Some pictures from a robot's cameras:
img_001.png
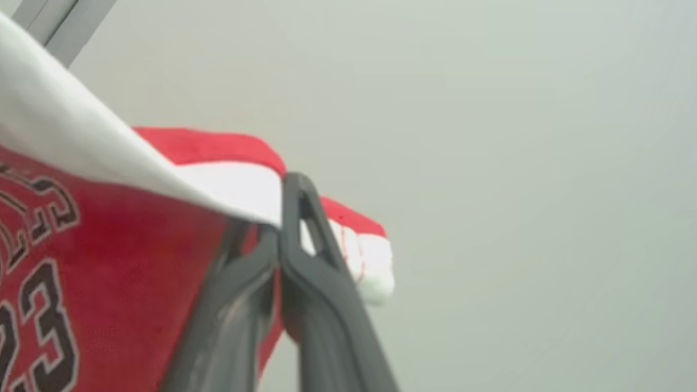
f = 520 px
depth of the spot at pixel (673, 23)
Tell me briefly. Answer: Depth: 0.55 metres.
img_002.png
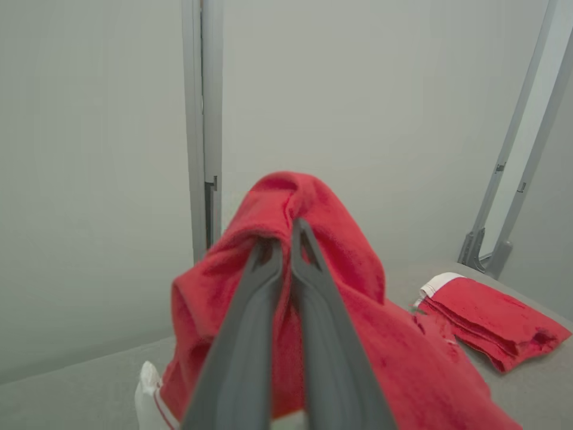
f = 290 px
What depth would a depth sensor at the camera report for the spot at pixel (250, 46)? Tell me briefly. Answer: Estimated at 0.55 metres.
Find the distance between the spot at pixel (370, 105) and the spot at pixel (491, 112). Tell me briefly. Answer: Around 0.54 metres.
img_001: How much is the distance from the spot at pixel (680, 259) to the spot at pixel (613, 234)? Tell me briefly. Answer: 0.08 metres
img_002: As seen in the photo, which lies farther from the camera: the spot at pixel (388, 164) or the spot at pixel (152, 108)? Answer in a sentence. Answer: The spot at pixel (388, 164), it's more distant.
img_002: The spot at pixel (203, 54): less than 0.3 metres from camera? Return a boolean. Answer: false
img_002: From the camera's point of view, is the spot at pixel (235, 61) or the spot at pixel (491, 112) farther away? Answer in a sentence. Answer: I think the spot at pixel (491, 112).
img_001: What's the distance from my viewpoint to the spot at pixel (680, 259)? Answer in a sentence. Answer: I'd say 0.59 metres.
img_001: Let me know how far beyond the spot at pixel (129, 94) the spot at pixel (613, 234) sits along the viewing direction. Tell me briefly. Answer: 0.11 metres.
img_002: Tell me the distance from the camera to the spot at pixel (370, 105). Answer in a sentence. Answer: That's 0.72 metres.
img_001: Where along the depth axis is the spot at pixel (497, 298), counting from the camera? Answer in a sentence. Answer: It's about 0.56 metres away.
